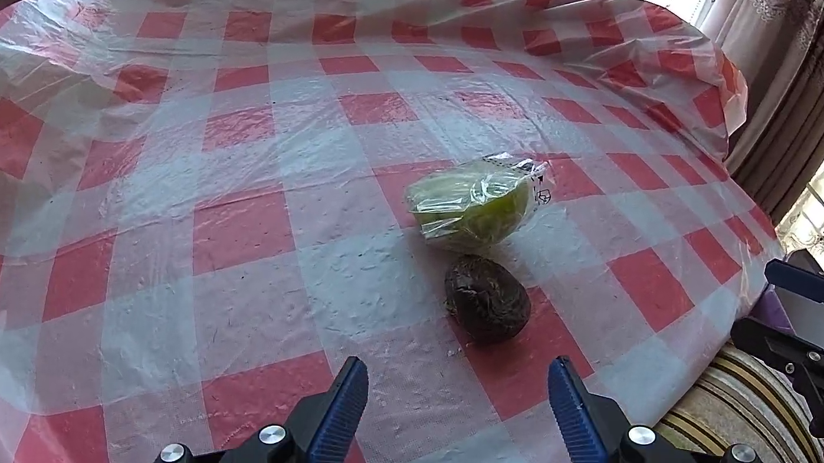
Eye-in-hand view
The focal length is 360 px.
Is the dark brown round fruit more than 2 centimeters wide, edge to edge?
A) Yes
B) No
A
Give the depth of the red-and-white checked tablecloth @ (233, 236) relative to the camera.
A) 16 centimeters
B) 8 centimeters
A
